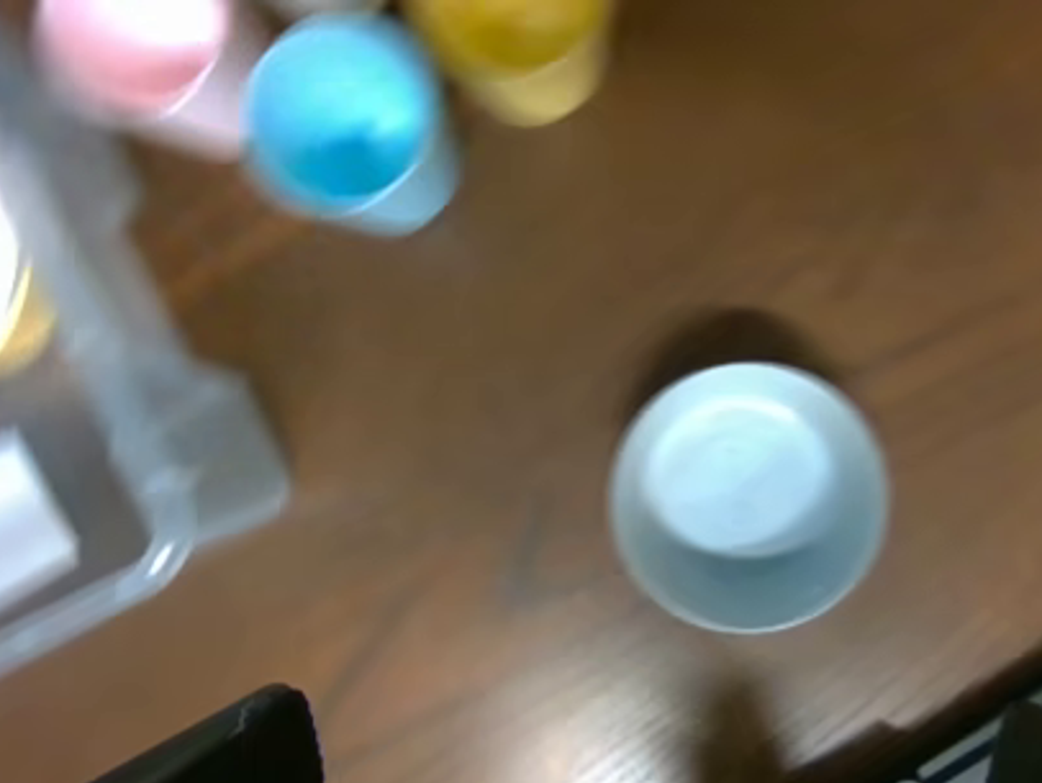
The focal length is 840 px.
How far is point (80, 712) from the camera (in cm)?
43.2
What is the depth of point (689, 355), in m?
0.41
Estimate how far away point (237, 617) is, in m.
0.43
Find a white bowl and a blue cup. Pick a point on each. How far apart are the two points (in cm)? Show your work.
White bowl: at (748, 486), depth: about 41.4 cm
Blue cup: at (355, 163), depth: about 38.8 cm
Difference in the image plane: about 24.1 cm
Depth difference = 41.4 - 38.8 = 2.6 cm
Straight-line distance = sqrt(difference in the image plane^2 + depth difference^2) = sqrt(24.1^2 + 2.6^2) = 24.2 cm
